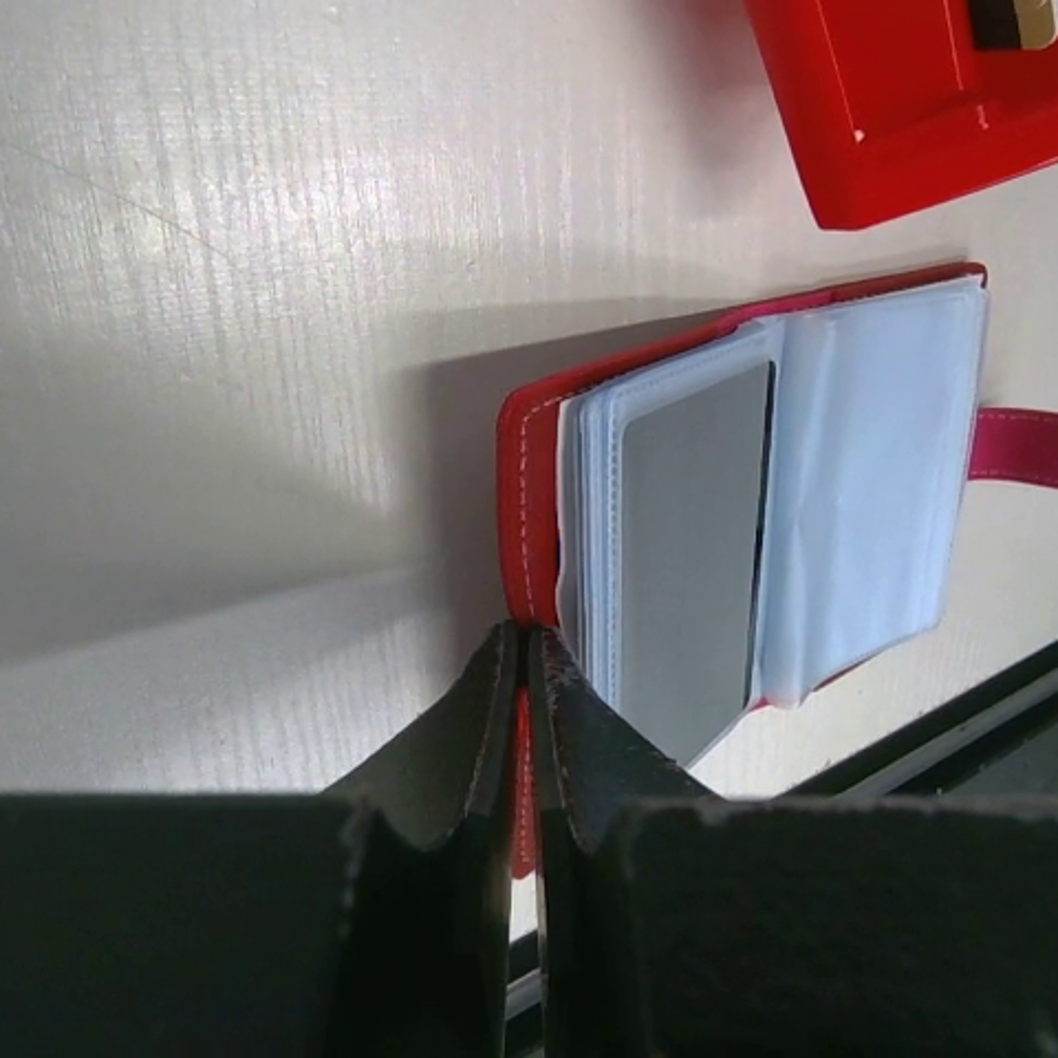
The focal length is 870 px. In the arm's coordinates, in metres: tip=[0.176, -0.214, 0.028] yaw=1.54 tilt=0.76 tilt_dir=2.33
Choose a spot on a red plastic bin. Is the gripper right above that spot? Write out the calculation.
Red plastic bin: at (907, 120)
Going straight down, the gripper lands at: (458, 599)
Gap right in the picture ≈ 0.059 m
Gap up in the picture ≈ 0.083 m
Picture right, in the arm's axes = (cos(yaw), sin(yaw)) = (cos(1.54), sin(1.54)) = (0.031, 1.000)
Picture up, in the arm's axes = (-sin(yaw), cos(yaw)) = (-1.000, 0.031)
Move = gap right × picture right + gap up × picture up = 0.059 × (0.031, 1.000) + 0.083 × (-1.000, 0.031) = (-0.081, 0.062) m
Goal = tip + move = (0.176, -0.214) + (-0.081, 0.062) = (0.095, -0.152) m
Distance to move = √((-0.081)² + 0.062²) = 0.102 m
Lined up (within 0.02 m)? 0.102 ≥ 0.02, so no
